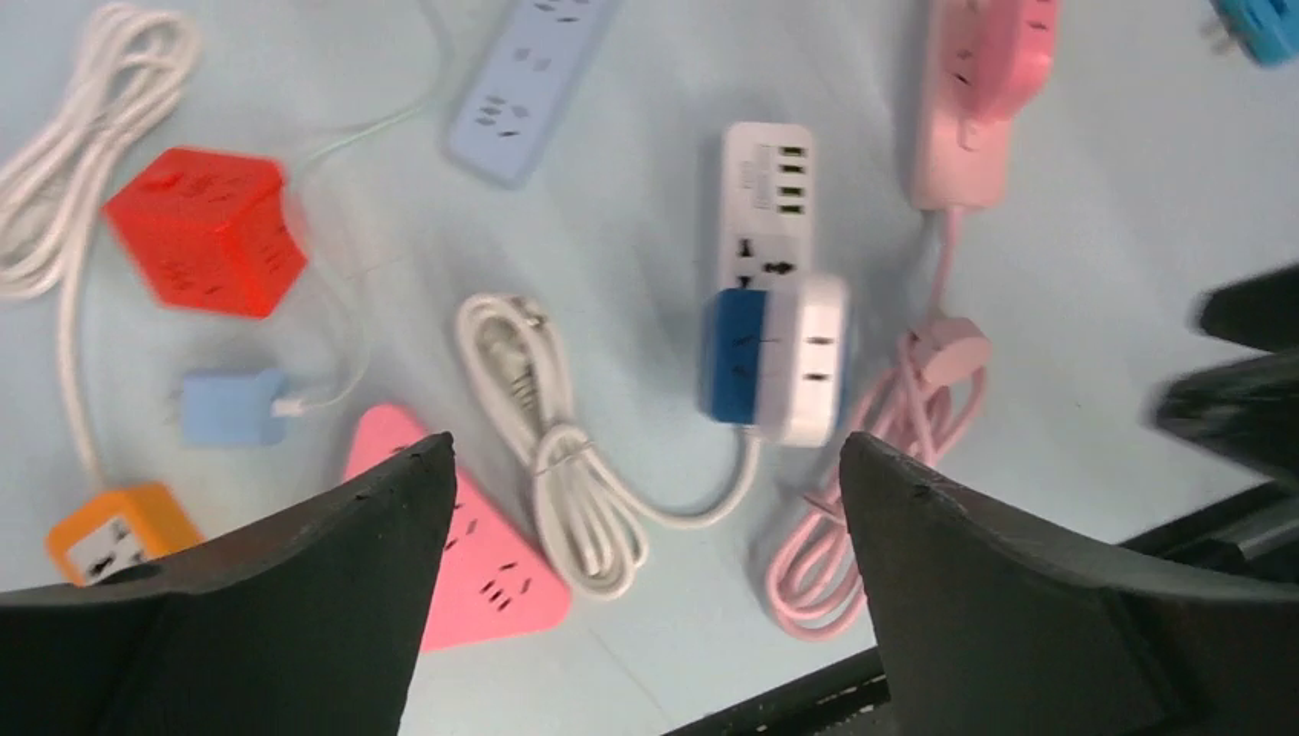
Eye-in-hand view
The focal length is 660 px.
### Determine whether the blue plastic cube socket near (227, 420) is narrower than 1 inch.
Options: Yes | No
No

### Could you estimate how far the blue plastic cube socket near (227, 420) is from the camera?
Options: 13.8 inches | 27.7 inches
13.8 inches

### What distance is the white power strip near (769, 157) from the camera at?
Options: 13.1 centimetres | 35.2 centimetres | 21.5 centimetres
35.2 centimetres

